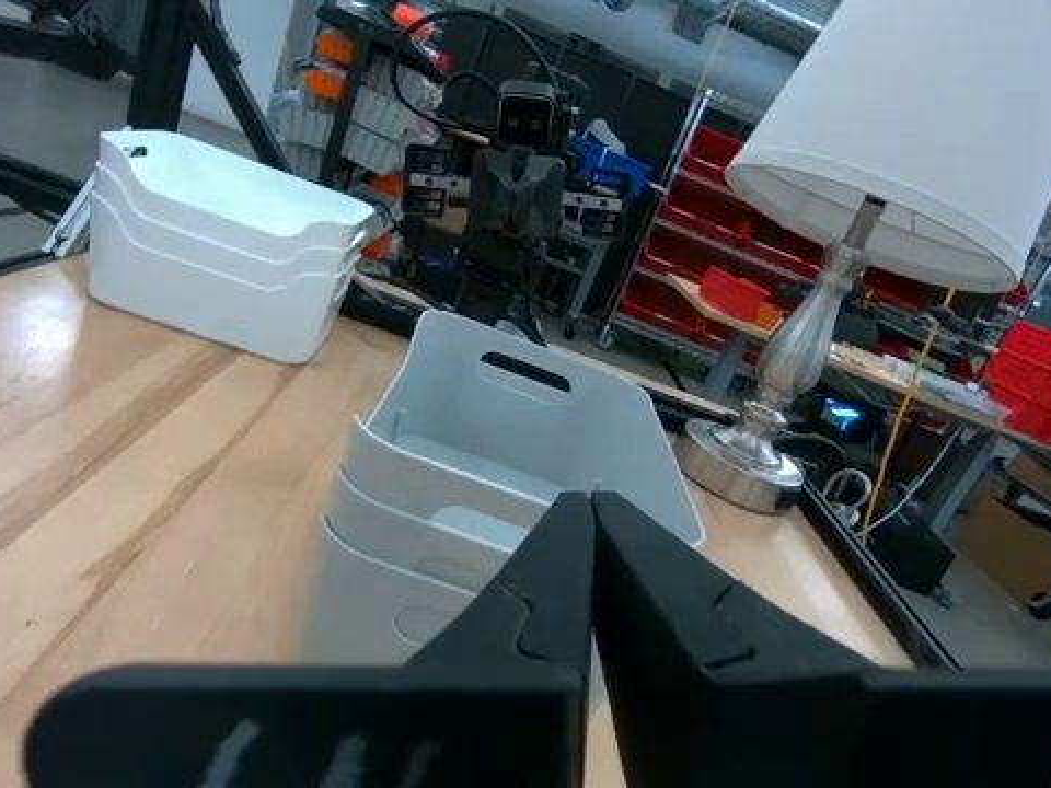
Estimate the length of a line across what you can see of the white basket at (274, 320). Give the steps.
True size: about 18.1 cm
Opposite edges: (93, 256), (336, 312)
Size in the image = sqrt((336 - 93)^2 + (312 - 256)^2) = 249 px
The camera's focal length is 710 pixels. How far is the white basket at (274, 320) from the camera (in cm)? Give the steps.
Distance from the camera = focal length * true size / size in the image = 710 * 18.1 / 249 = 51.6 cm
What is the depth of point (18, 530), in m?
0.302
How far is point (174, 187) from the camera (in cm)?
58.6
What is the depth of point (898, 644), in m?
0.508
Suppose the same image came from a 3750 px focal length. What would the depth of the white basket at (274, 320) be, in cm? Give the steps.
Distance from the camera = focal length * true size / size in the image = 3750 * 18.1 / 249 = 272.6 cm
